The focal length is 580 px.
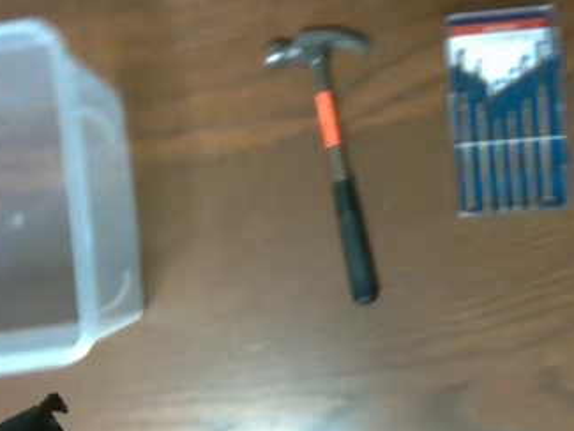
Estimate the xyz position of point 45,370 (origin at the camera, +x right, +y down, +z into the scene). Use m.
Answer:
(-0.168, 0.109, 0.411)

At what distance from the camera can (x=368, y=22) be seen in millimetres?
389

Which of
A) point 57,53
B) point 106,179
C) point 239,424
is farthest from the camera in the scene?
point 239,424

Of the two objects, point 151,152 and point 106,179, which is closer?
point 106,179

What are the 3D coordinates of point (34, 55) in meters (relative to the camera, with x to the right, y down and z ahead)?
(-0.134, -0.085, 0.323)

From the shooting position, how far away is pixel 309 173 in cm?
38.9

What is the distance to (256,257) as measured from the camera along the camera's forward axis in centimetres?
39.1

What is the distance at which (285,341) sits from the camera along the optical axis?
385mm

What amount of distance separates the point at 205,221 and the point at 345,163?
0.103m

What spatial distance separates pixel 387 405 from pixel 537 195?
0.169 m

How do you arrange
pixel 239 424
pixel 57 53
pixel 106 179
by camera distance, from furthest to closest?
1. pixel 239 424
2. pixel 106 179
3. pixel 57 53

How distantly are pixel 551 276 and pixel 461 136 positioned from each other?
0.356ft

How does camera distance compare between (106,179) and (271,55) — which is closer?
(106,179)

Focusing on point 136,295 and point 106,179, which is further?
point 136,295

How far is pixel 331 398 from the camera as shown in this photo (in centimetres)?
37.7

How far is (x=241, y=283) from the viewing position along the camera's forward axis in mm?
392

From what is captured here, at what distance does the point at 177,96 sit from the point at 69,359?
0.627 ft

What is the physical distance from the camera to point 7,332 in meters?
0.415

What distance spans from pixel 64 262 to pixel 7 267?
0.138 ft

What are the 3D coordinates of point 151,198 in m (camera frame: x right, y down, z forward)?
(-0.093, -0.011, 0.407)

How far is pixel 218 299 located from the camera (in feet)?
1.292

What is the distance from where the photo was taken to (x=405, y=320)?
37.2 cm

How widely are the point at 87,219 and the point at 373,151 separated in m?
0.183
